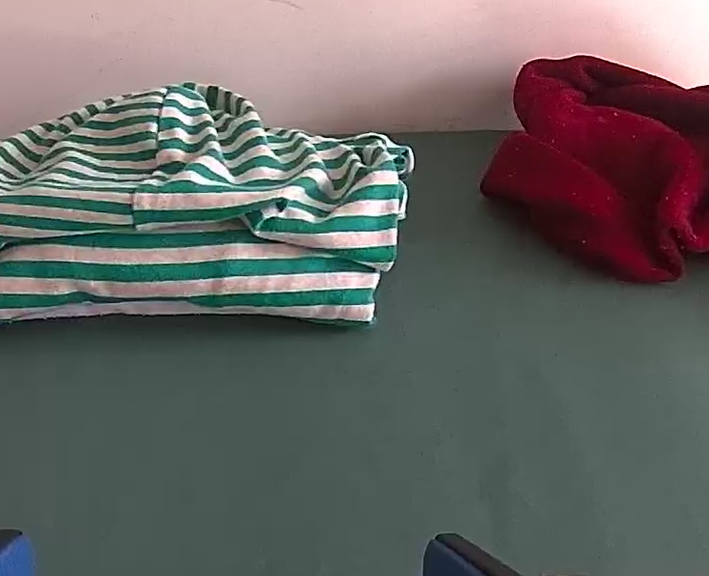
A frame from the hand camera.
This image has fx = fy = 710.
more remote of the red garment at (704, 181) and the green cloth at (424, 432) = the red garment
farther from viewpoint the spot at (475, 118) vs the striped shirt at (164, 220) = the spot at (475, 118)
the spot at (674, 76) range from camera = 25.0 inches
